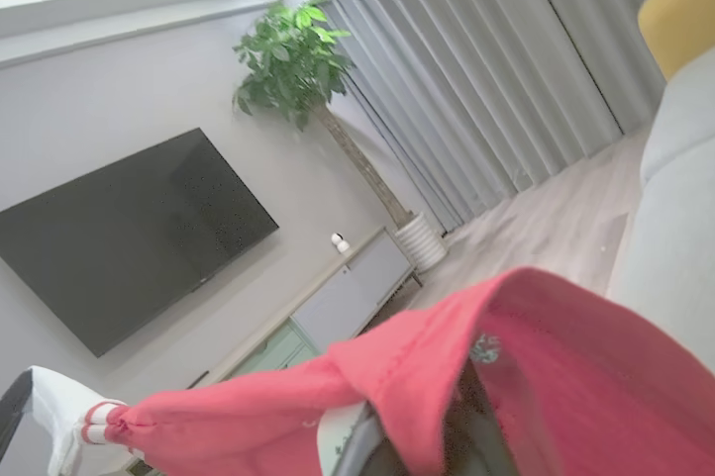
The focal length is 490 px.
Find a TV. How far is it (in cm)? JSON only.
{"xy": [120, 240], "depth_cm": 232.0}
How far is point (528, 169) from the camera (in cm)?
376.2
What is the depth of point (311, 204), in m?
3.307
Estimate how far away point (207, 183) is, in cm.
272.6
